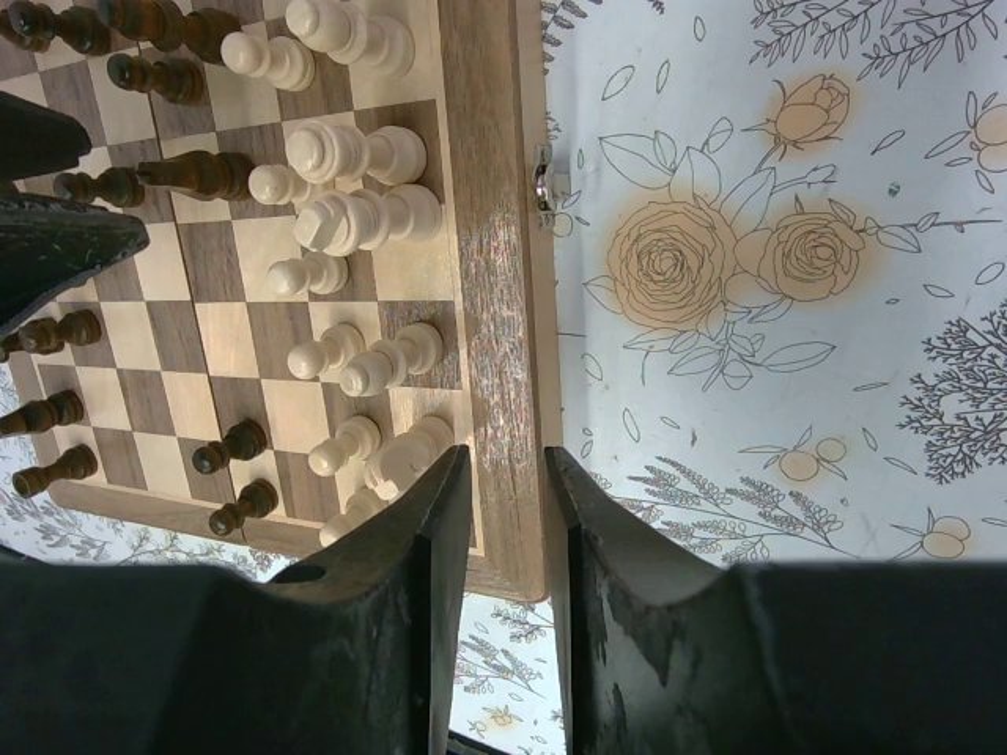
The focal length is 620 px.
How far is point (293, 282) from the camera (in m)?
0.193
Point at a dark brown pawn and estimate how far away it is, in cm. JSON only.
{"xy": [79, 463], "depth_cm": 30.0}
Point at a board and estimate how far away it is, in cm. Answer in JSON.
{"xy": [186, 362], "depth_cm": 25.8}
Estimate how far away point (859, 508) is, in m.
0.196
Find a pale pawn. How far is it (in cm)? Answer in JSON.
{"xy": [340, 342], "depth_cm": 21.4}
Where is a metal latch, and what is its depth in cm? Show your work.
Position in the image: (551, 184)
Edge pixels: (551, 148), (551, 228)
Size in the image = 228 - 148 = 80 px
Physical size ≈ 2.5 cm
Distance from the camera = focal length · physical size / size in the image = 620 · 2.5 / 80 = 19.4 cm
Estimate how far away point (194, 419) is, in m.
0.267
